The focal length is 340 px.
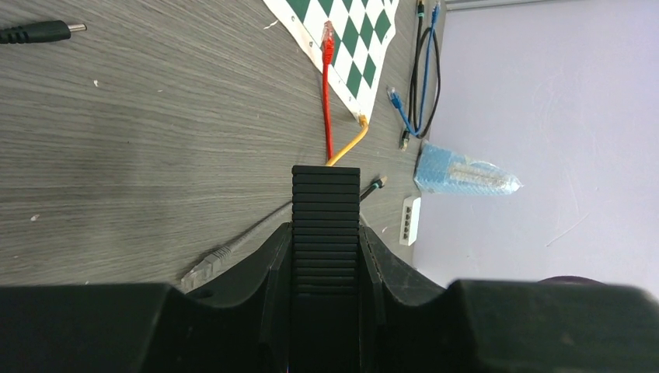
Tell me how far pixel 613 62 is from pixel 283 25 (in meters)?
0.808

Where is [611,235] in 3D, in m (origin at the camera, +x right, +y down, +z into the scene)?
(0.628, 0.108, 0.740)

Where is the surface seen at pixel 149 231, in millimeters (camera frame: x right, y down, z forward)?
(-114, 28, 212)

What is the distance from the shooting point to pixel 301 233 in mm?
126

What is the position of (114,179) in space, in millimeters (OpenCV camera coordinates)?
(-122, -4, 188)

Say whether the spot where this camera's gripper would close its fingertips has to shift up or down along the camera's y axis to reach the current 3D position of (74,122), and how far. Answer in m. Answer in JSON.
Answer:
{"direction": "up", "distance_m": 0.051}

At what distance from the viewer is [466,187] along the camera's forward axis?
0.763 m

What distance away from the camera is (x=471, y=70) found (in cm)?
86.3

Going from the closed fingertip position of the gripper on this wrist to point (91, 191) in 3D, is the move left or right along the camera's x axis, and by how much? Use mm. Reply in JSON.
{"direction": "left", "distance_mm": 125}

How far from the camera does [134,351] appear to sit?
3.1 centimetres

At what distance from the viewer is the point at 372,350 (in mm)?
74

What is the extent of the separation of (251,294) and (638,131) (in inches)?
37.49

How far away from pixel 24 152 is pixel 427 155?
2.423ft

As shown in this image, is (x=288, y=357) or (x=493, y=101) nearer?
(x=288, y=357)

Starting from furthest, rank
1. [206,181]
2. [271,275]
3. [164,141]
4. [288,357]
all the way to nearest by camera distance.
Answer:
[206,181] → [164,141] → [288,357] → [271,275]

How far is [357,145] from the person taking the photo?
0.480 m

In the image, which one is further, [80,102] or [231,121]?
[231,121]

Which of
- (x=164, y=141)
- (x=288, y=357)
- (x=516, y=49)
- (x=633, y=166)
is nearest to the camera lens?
(x=288, y=357)

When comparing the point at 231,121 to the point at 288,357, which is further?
the point at 231,121

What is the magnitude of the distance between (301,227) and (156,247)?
5.46 inches

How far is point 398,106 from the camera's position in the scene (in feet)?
1.895

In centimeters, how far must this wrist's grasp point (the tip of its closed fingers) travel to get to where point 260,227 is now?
16.5

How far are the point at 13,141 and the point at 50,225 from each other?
0.043 metres

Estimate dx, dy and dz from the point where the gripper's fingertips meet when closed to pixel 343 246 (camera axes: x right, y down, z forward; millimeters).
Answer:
(8, 4, -24)

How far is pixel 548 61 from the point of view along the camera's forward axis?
787mm

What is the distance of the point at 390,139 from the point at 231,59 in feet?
1.304

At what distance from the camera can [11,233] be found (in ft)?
0.496
